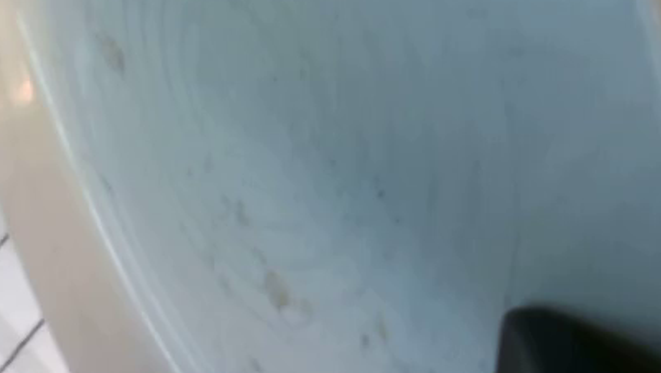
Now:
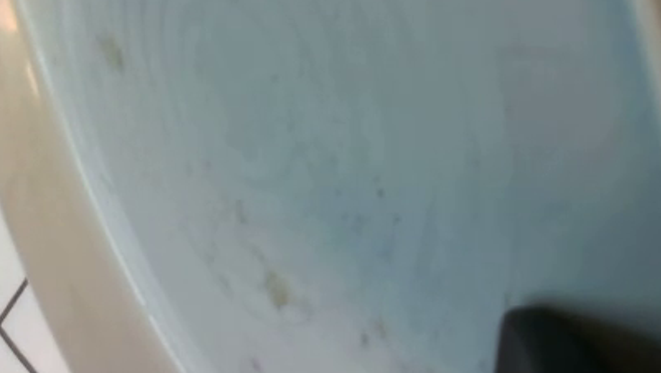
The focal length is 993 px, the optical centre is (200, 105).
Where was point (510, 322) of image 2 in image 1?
on the gripper
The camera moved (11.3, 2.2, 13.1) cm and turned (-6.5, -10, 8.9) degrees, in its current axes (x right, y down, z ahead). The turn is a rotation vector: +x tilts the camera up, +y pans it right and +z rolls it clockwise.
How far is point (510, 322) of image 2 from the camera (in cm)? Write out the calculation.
In image 1: it moves with the camera, so can't triangulate
Depth by eye ≈ 11.1 cm
